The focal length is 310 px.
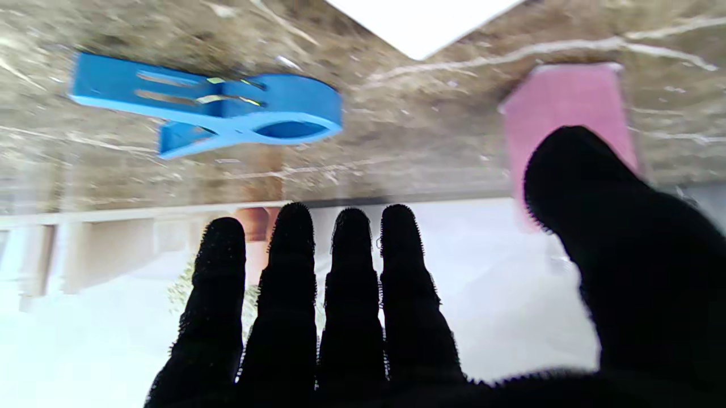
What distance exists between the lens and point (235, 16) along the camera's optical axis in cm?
14.7

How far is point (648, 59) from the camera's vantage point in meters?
0.199

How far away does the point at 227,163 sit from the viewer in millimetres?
343

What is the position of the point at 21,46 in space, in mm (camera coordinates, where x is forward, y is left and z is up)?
(155, 170, 81)

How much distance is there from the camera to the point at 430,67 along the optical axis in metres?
0.195

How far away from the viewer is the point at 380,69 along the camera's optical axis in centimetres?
19.3

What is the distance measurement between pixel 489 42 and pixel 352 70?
80mm

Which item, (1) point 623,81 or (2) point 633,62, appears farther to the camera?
(1) point 623,81

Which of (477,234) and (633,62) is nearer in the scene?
(633,62)

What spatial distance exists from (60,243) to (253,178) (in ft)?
1.783

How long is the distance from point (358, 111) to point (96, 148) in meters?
0.242

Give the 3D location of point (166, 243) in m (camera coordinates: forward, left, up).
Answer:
(0.637, 0.383, -0.084)

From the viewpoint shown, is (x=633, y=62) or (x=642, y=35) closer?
(x=642, y=35)

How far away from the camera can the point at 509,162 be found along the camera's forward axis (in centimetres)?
40.5

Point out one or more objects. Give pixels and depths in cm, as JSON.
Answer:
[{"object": "blue plastic clip", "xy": [215, 107], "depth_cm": 18.8}, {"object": "bottle", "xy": [567, 114], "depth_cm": 18.8}]

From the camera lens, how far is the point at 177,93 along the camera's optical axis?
18.2 centimetres

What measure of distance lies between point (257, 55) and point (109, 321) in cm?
68.4

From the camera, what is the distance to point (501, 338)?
622mm
